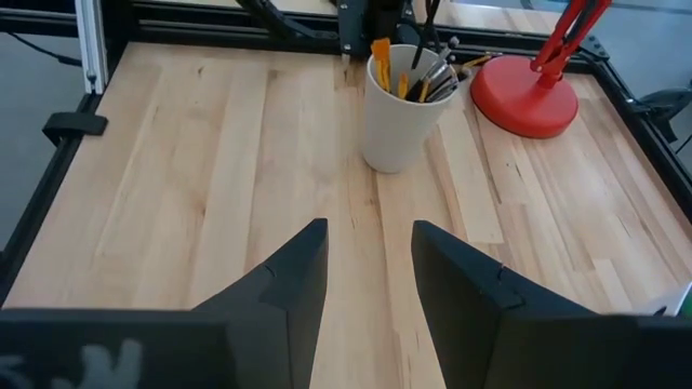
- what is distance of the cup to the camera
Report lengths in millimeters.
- 323 millimeters.
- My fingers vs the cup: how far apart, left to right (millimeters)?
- 42 millimeters to the right.
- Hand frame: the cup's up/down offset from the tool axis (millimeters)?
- 9 millimeters up.
